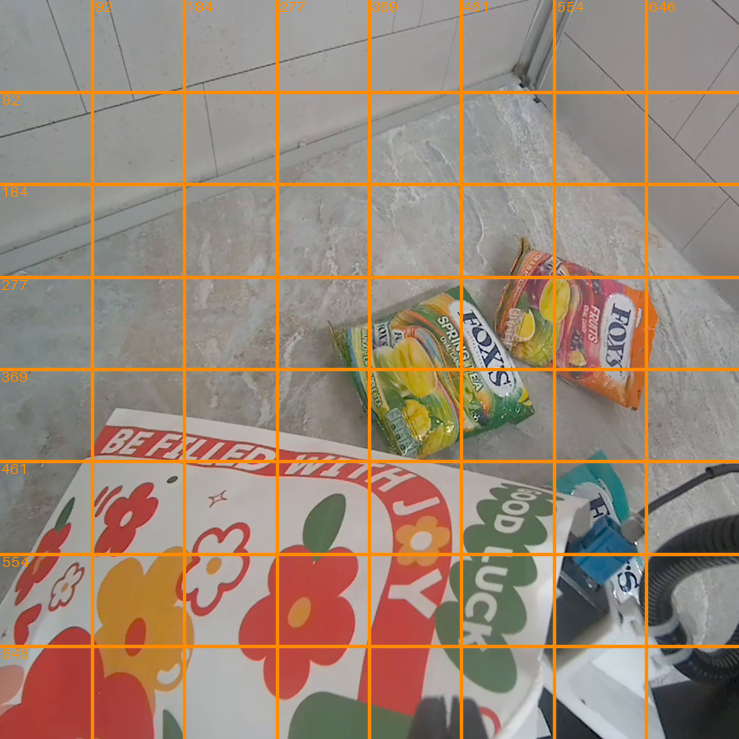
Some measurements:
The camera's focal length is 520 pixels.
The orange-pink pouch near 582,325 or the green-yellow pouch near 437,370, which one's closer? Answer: the green-yellow pouch
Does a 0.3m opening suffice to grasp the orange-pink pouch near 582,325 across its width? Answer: yes
